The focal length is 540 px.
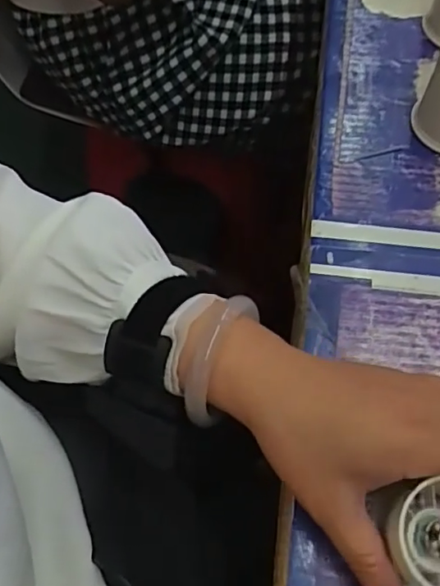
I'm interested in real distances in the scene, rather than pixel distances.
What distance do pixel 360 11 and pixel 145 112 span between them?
265mm

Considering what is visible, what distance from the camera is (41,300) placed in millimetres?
278

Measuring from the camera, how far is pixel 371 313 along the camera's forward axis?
0.31 m

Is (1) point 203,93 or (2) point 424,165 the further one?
(1) point 203,93

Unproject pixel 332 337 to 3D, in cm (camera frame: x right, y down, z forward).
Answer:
(6.6, 2.7, 30.7)

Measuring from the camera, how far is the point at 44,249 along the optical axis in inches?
11.03

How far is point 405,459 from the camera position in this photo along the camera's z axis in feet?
0.72

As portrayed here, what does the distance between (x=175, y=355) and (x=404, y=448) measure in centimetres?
11.6

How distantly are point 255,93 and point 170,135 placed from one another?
0.11 metres

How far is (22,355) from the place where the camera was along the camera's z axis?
29.7 cm

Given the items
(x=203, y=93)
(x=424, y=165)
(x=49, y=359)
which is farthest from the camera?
(x=203, y=93)

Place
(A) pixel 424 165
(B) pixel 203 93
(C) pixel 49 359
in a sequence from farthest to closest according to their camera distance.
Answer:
1. (B) pixel 203 93
2. (A) pixel 424 165
3. (C) pixel 49 359

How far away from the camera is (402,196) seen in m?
0.35

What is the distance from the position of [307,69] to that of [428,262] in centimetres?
34.5

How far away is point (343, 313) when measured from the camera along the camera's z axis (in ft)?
1.02

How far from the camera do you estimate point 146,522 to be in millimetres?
330

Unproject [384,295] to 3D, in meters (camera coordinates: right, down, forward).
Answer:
(0.098, 0.002, 0.316)

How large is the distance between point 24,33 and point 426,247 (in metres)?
0.52

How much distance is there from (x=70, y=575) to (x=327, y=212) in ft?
0.84

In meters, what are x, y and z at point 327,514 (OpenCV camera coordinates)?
(0.048, 0.100, 0.232)

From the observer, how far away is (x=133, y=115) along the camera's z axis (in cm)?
62.1
